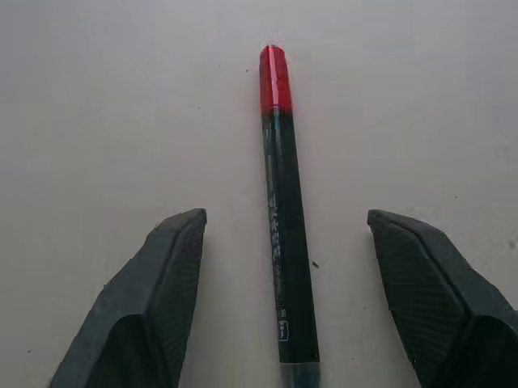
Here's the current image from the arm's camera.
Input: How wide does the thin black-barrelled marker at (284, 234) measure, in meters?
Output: 0.011 m
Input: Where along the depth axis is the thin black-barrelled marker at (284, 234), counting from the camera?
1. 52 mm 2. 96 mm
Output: 2. 96 mm
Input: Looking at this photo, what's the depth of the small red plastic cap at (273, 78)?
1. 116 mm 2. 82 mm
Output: 1. 116 mm
